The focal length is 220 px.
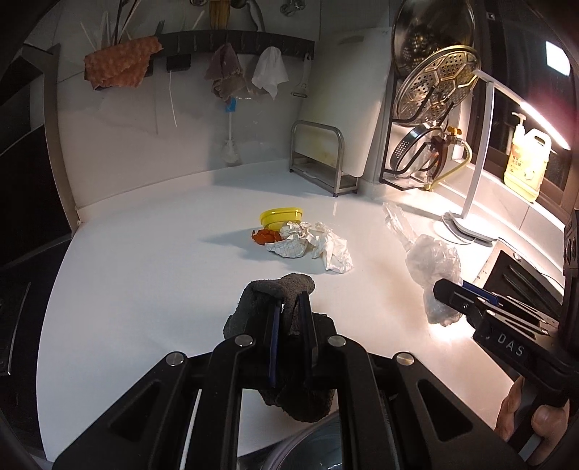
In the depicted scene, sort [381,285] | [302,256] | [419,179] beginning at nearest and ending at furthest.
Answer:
[381,285] → [302,256] → [419,179]

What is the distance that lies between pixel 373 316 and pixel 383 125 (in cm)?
43.7

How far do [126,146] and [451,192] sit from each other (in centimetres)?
97.0

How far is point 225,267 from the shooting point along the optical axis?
314mm

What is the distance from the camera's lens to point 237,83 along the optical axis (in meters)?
0.400

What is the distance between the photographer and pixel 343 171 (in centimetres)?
49.0

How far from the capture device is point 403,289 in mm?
290

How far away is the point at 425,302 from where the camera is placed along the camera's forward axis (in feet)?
0.555

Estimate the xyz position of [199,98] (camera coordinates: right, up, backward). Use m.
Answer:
(-0.224, 0.360, -0.437)

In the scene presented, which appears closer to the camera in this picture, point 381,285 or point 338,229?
point 381,285

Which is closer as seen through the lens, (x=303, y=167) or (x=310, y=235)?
(x=310, y=235)

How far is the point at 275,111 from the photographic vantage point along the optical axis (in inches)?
21.66

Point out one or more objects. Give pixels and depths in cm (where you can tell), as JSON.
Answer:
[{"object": "metal rack", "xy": [318, 159], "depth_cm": 55.9}, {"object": "yellow lid", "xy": [280, 215], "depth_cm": 34.0}, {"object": "dark grey rag", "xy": [286, 289]}, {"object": "orange scrap", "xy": [264, 236], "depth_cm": 35.1}]

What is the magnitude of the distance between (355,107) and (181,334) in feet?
1.724

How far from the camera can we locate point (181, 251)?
33.8cm

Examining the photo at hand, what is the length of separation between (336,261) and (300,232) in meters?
0.071

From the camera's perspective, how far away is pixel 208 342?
214 millimetres

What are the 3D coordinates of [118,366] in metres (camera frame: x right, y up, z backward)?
(-0.194, -0.141, -0.164)
